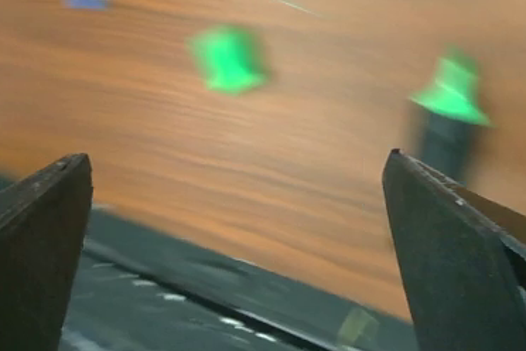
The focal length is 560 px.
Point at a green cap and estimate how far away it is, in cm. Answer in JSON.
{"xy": [224, 48], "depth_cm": 29.3}
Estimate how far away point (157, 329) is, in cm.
35.1
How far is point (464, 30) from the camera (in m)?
0.244
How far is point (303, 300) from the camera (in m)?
0.300
